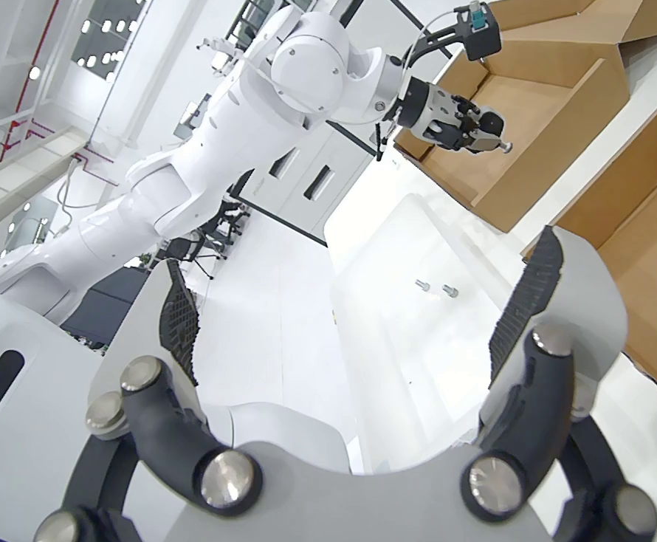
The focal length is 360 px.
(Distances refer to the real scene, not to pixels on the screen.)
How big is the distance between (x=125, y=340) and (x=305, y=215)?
1.177 metres

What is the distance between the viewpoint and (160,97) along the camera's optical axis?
521.1cm

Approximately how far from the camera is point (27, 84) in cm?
480.3

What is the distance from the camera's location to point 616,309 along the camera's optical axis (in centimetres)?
7.0

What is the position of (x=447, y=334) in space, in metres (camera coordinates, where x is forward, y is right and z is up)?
(0.442, 0.145, -0.083)

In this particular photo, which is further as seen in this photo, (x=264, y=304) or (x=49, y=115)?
(x=49, y=115)

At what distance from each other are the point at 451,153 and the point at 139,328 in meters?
0.599

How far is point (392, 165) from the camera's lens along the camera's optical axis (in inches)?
30.34

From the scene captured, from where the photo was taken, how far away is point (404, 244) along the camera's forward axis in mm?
510

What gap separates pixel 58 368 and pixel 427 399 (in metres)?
0.423

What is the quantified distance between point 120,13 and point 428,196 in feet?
19.960

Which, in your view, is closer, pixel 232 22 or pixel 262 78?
pixel 262 78

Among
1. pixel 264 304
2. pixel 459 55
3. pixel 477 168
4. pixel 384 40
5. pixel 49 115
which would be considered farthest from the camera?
pixel 49 115

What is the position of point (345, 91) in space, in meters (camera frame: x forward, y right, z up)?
(0.362, 0.014, 0.189)

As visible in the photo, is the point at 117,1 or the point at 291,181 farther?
the point at 117,1

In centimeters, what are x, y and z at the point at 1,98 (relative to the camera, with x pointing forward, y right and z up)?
(454.7, -422.3, 220.1)

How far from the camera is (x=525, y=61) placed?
47.1cm

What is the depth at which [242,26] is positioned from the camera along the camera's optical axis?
463.4cm

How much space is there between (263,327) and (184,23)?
450.4 cm

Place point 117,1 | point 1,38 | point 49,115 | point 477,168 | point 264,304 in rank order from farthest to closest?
point 49,115 > point 117,1 > point 1,38 > point 264,304 > point 477,168

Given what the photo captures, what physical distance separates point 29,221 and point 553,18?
22.012ft

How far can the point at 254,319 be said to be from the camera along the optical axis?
3.192 metres

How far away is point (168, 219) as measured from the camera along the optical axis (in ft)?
1.570
